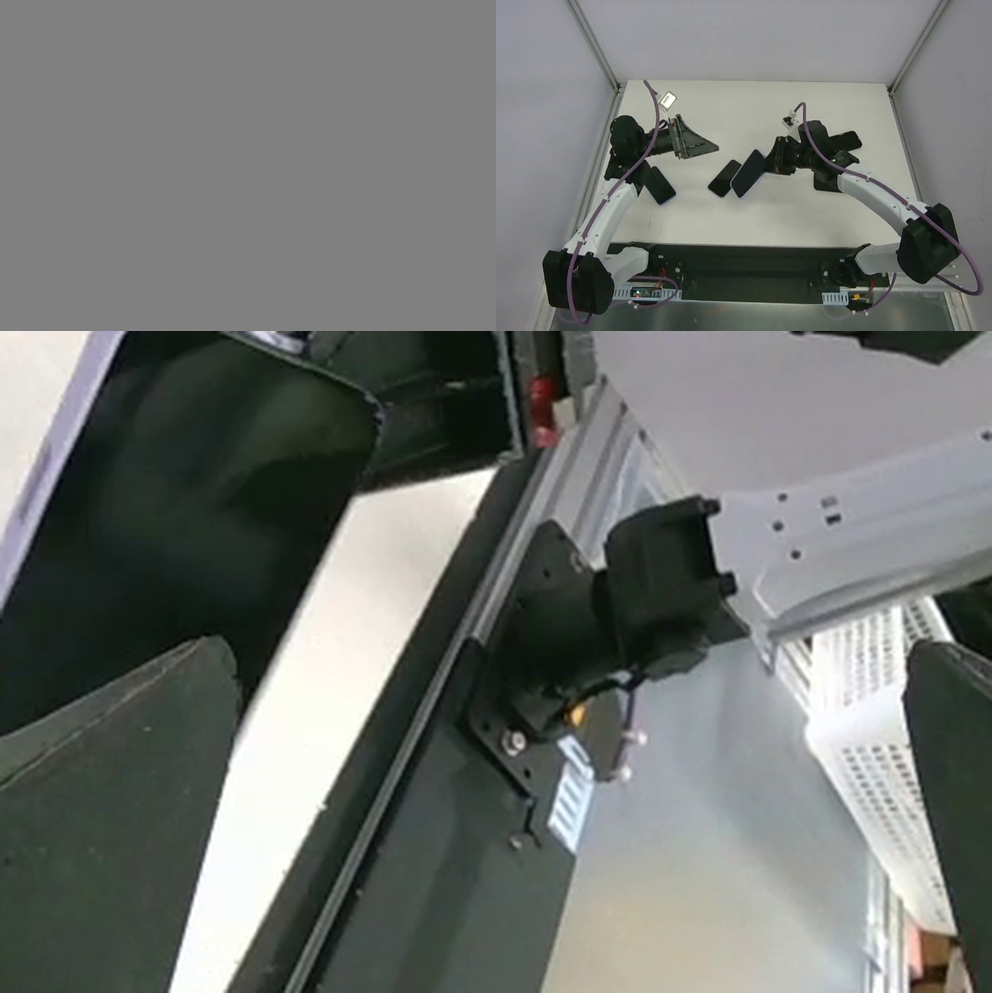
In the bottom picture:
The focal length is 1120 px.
[request] If the gripper were to line up with the cased phone located at (164, 532), would it shift left or right?
[reply] left
[request] The cased phone located at (164, 532): how far in front of the fingers, along the direction the hand points, in centimetres?
[reply] 8.4 cm
